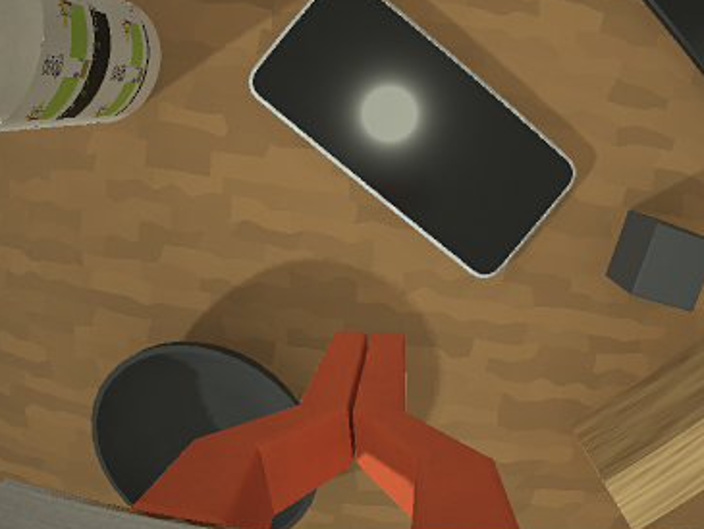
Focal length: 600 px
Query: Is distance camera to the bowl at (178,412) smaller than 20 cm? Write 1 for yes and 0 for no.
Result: 0
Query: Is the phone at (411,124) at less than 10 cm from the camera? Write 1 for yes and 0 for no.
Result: 0
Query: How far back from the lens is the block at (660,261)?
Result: about 24 cm
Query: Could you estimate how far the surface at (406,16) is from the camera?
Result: about 24 cm
